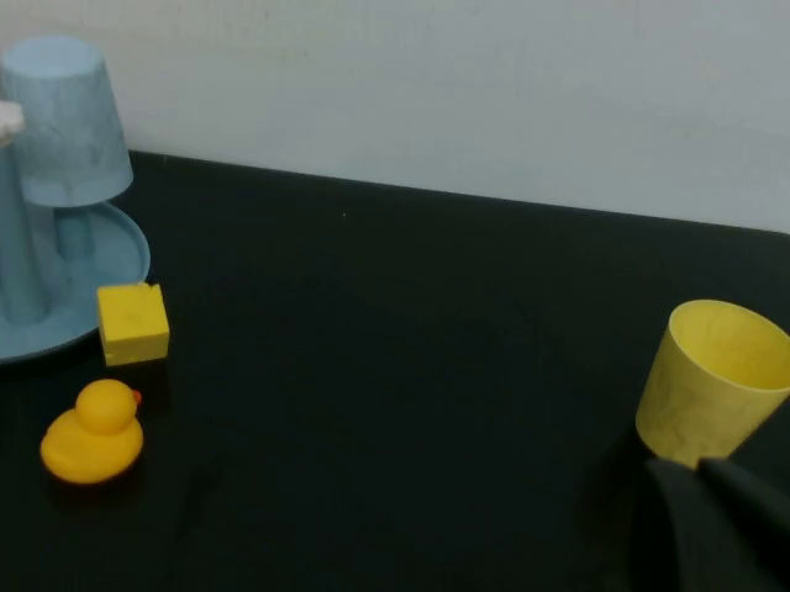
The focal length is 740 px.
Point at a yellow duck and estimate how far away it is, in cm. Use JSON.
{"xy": [91, 443], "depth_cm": 32.8}
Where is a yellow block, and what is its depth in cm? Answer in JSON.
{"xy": [132, 317], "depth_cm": 37.8}
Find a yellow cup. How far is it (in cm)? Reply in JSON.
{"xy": [695, 407], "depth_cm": 38.1}
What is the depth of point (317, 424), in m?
0.38
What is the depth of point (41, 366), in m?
0.38
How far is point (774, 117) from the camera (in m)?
0.55
